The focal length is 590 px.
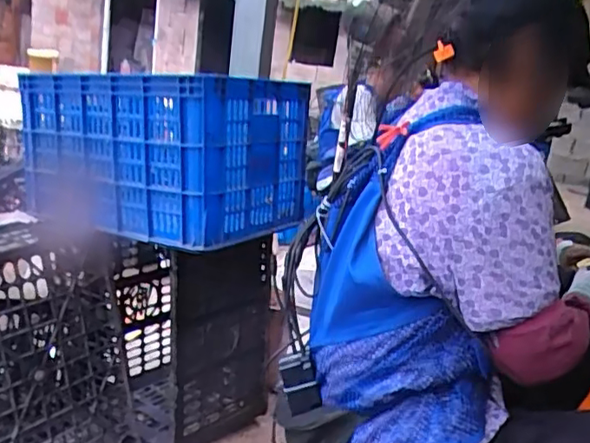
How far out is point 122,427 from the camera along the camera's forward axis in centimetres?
125.6

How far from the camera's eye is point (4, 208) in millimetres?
1483

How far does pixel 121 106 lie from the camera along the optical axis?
3.583 feet

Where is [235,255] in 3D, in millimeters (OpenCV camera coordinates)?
(-136, 79, 1341)

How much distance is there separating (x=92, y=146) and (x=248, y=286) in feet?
1.500

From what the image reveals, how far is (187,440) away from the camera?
127.2 centimetres

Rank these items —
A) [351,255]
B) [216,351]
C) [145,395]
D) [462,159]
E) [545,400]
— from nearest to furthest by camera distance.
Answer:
1. [462,159]
2. [351,255]
3. [545,400]
4. [216,351]
5. [145,395]

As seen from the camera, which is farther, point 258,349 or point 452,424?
point 258,349

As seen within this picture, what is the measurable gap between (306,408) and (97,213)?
1.962 ft

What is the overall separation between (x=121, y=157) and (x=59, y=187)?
20.9cm

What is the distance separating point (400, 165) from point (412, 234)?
0.100 metres

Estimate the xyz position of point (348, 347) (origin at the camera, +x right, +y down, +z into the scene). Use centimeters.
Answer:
(7.4, 17.4, 80.8)

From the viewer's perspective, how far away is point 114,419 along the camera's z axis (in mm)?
1256

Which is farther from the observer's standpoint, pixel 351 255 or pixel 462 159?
pixel 351 255

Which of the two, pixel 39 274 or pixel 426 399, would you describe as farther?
pixel 39 274

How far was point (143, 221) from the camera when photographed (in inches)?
44.12

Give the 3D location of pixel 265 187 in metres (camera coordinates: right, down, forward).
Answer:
(-0.061, -0.070, 1.191)

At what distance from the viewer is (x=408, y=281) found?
757 millimetres

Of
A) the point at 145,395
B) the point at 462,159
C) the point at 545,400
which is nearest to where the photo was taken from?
the point at 462,159

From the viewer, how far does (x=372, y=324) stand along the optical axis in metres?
0.792

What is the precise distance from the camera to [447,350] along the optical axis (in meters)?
0.780

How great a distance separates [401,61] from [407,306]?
169.2 centimetres

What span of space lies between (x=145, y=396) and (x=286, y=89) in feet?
2.922
